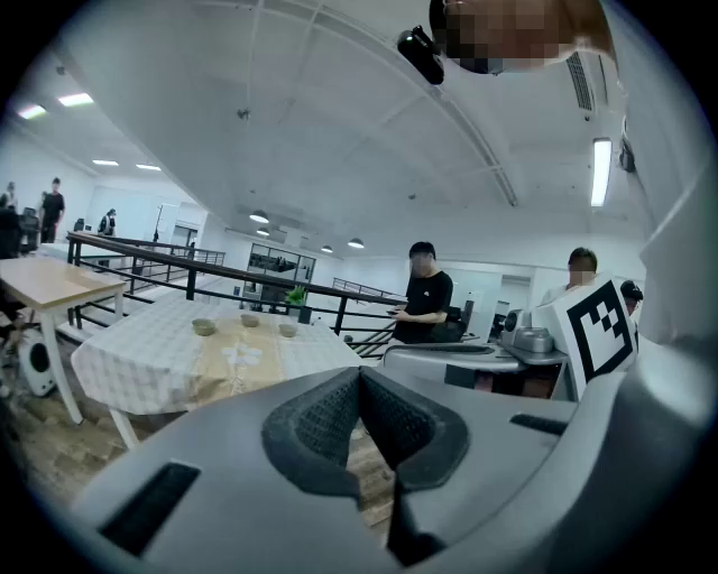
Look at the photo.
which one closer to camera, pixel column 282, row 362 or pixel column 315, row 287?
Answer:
pixel column 282, row 362
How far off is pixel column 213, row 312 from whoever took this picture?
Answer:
about 0.87m
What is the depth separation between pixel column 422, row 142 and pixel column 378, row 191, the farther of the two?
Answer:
about 1.51m
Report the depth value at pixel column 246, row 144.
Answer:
about 2.44m
